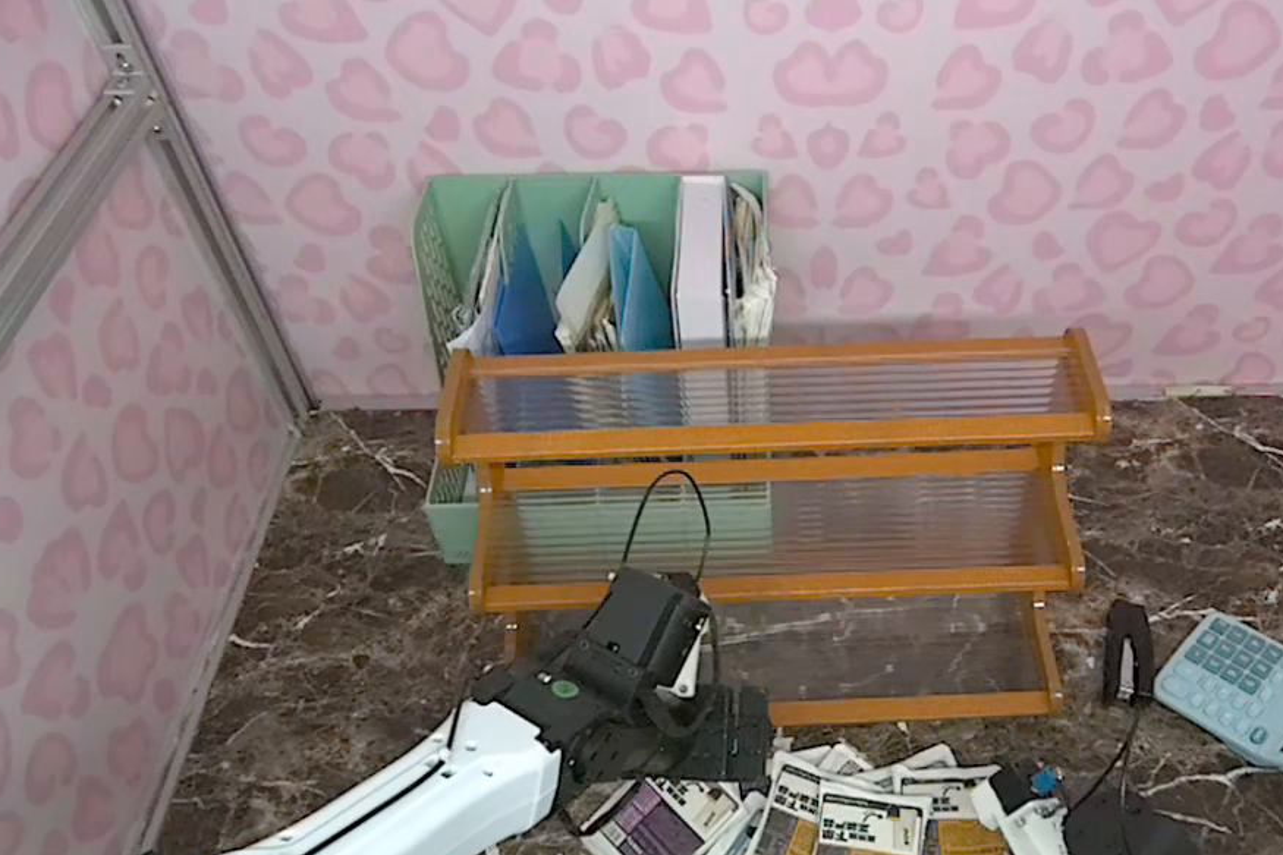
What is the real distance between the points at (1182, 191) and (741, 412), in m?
0.490
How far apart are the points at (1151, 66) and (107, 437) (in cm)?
97.4
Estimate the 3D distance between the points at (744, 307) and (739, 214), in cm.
12.8
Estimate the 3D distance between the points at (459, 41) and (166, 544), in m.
0.543
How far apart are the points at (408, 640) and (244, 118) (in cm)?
50.6
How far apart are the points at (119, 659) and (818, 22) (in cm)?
82.8
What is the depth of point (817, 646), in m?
1.031
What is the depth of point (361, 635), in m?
1.048
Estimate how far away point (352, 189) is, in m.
1.066
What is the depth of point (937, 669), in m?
1.014
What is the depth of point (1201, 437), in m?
1.206
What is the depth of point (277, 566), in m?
1.104
